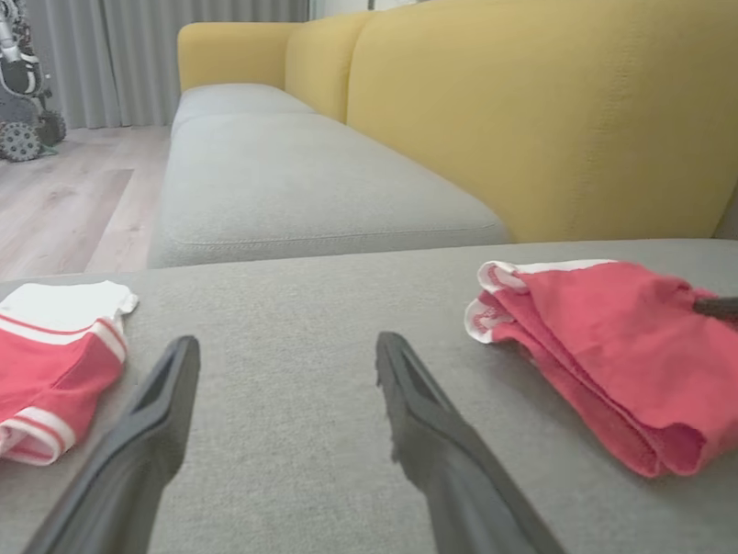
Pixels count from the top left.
the yellow sofa located at 523,97 behind the folded garment located at 625,353 (depth): 0.521 m
pixel 240,222 observed depth: 0.627 m
pixel 394,371 camera depth: 0.095 m
pixel 663,315 distance to camera: 0.297 m
real distance the yellow sofa located at 523,97 to pixel 663,315: 0.581 m
pixel 258,433 depth: 0.240 m
depth of pixel 532,346: 0.281 m
